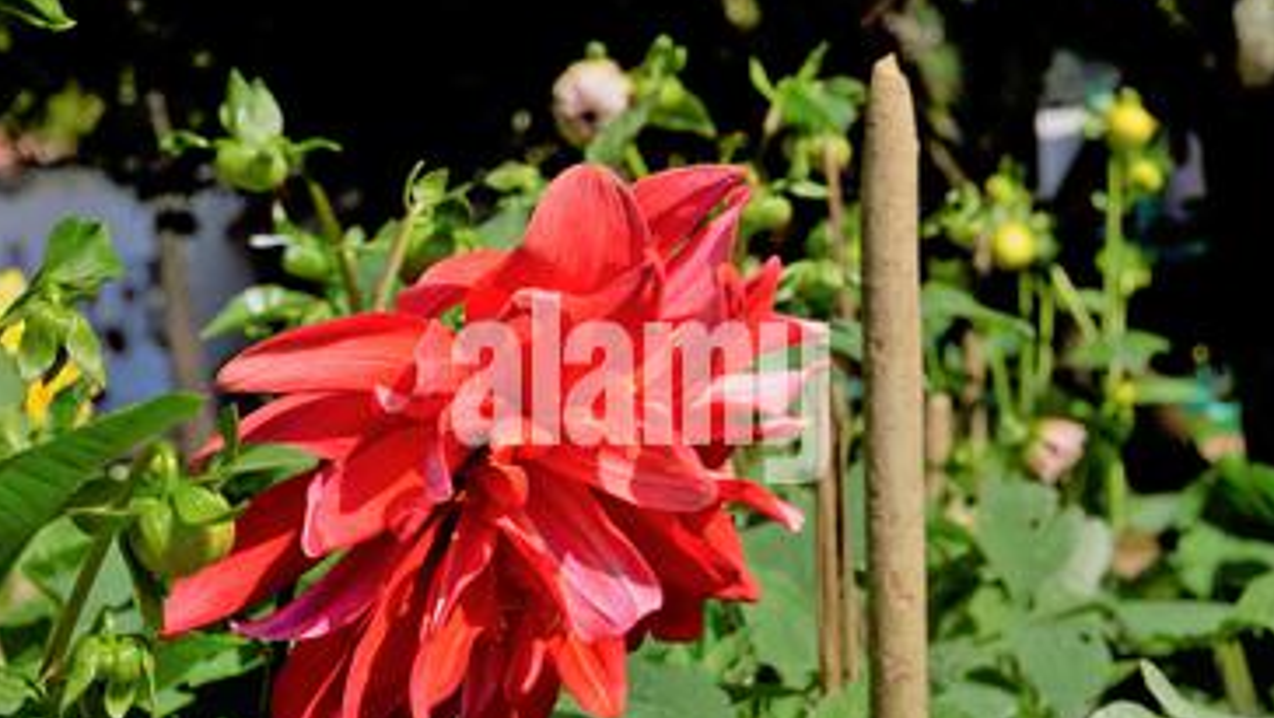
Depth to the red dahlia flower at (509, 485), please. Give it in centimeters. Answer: The camera is 113.9 cm from the red dahlia flower at (509, 485).
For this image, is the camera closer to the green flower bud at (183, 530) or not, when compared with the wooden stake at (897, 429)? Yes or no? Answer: yes
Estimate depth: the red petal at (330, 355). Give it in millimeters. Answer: Approximately 1136 mm.
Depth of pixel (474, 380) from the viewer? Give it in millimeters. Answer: It's roughly 1138 mm from the lens.
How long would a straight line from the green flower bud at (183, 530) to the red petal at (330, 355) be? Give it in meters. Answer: Looks like 0.075 m.
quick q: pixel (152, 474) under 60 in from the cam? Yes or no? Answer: yes
